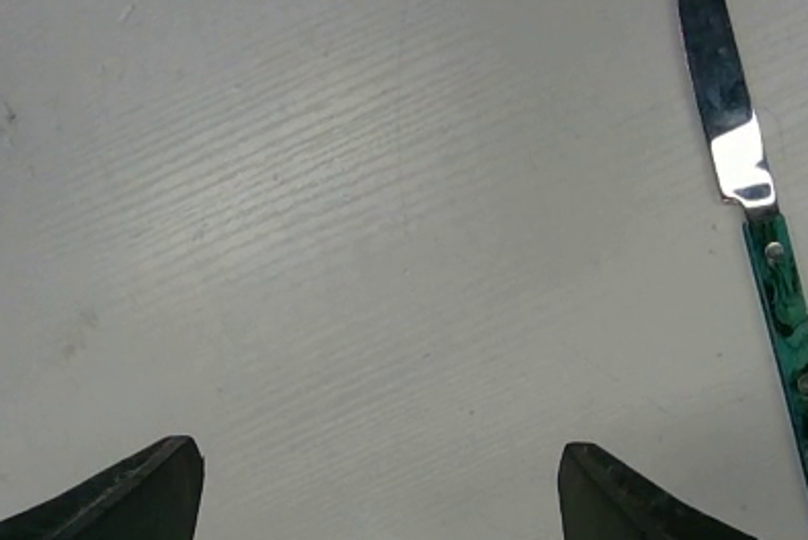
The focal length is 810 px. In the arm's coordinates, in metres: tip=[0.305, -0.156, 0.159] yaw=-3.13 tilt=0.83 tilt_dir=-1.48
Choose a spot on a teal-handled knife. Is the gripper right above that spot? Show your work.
Teal-handled knife: pixel (729, 116)
Spot straight below the gripper: (430, 389)
Error right in the picture ≈ 0.102 m
Error up in the picture ≈ 0.095 m
Picture right, in the arm's axes = (cos(yaw), sin(yaw)) = (cos(-3.13), sin(-3.13)) = (-1.000, -0.012)
Picture up, in the arm's axes = (-sin(yaw), cos(yaw)) = (0.012, -1.000)
Move = error right * picture right + error up * picture up = 0.102 * (-1.000, -0.012) + 0.095 * (0.012, -1.000) = (-0.101, -0.096) m
Goal = tip + move = (0.305, -0.156) + (-0.101, -0.096) = (0.204, -0.252) m
Length of the move = sqrt((-0.101)^2 + (-0.096)^2) = 0.139 m
Lined up (within 0.02 m)? 0.139 >= 0.02, so no
